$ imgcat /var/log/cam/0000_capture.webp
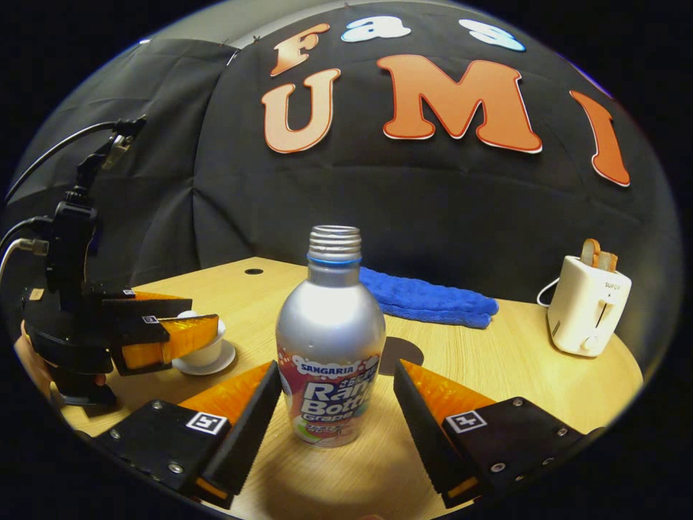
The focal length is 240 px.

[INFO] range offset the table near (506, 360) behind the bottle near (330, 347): 6.8 inches
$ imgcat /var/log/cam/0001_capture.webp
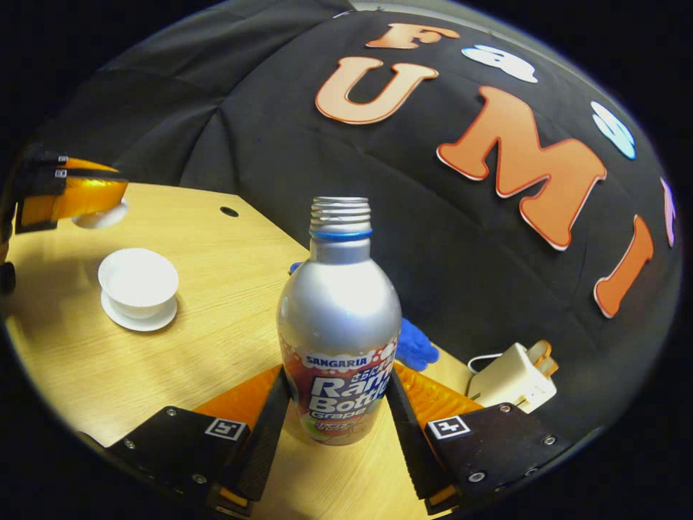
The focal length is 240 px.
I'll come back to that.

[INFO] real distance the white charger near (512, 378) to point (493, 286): 9.2 inches
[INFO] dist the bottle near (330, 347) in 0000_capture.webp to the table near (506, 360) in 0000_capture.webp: 13.5 inches
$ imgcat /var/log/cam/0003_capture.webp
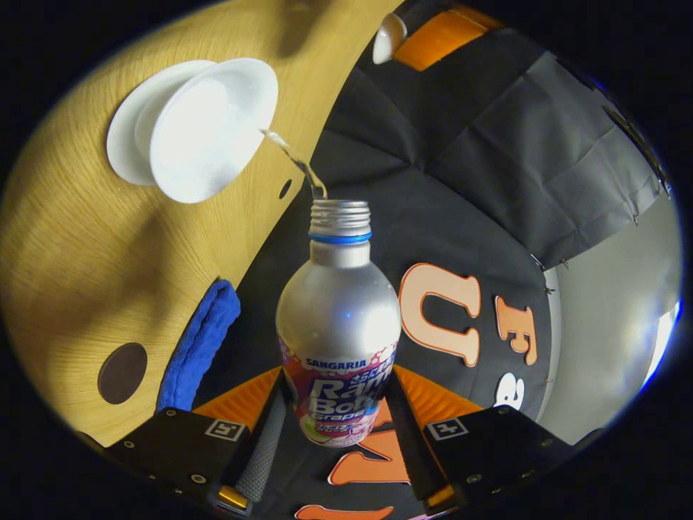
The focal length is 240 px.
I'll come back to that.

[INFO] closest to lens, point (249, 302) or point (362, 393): Point (362, 393)
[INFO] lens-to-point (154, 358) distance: 9.0 inches
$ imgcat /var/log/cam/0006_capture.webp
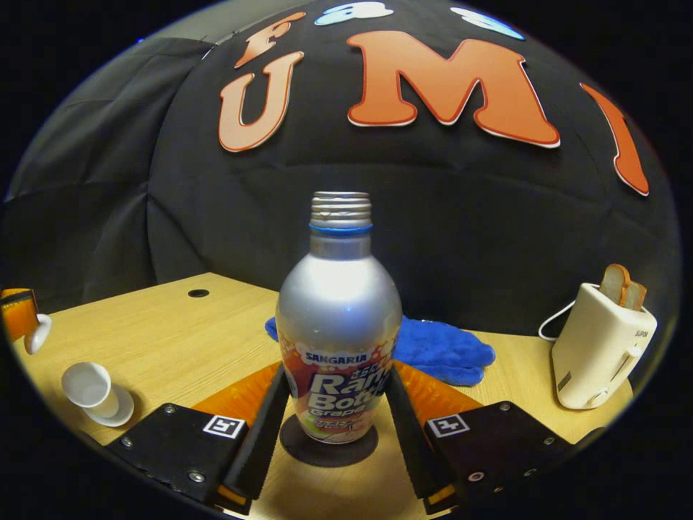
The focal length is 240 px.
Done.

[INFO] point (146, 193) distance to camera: 24.8 inches
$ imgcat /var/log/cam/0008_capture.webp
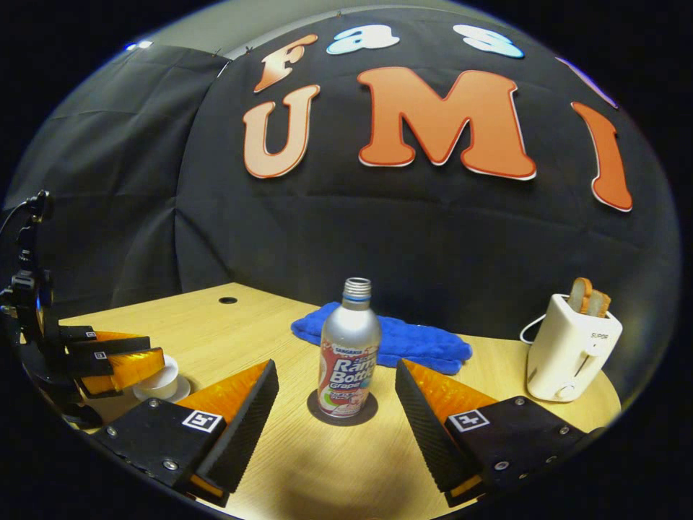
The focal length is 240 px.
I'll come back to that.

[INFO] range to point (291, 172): 21.3 inches
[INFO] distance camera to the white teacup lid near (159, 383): 6.6 inches
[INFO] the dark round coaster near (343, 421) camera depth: 9.2 inches
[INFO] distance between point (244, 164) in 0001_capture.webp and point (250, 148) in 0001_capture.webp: 2.7 inches
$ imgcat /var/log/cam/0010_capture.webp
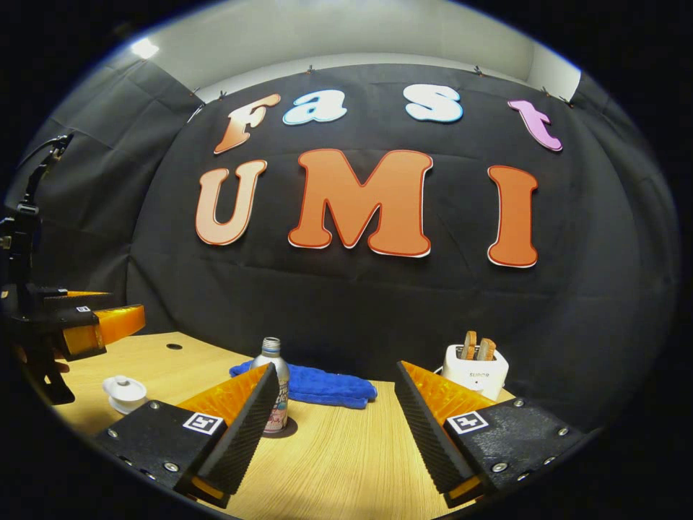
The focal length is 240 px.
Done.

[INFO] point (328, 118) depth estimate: 25.2 inches
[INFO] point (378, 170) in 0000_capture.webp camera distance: 20.0 inches
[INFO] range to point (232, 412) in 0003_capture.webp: 2.9 inches
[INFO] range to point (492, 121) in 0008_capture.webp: 11.9 inches
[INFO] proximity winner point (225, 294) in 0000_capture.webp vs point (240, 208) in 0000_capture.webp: Point (225, 294) in 0000_capture.webp
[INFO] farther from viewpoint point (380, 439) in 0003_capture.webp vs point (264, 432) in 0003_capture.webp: Point (380, 439) in 0003_capture.webp
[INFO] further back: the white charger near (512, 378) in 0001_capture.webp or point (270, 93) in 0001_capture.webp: Point (270, 93) in 0001_capture.webp
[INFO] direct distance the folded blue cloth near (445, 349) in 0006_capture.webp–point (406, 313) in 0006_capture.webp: 4.7 inches
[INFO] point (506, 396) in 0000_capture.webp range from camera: 7.8 inches
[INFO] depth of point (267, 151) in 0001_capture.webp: 24.7 inches
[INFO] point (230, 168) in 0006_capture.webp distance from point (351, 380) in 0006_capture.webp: 22.3 inches
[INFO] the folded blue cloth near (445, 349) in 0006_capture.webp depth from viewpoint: 12.7 inches
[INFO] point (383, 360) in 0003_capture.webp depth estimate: 3.7 inches
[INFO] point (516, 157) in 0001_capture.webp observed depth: 13.6 inches
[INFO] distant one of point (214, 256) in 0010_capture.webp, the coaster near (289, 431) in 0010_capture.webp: Point (214, 256) in 0010_capture.webp
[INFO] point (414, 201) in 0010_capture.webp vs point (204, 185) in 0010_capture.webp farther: Point (204, 185) in 0010_capture.webp
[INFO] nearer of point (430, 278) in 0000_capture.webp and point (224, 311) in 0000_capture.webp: Point (224, 311) in 0000_capture.webp
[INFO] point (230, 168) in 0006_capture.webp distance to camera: 18.5 inches
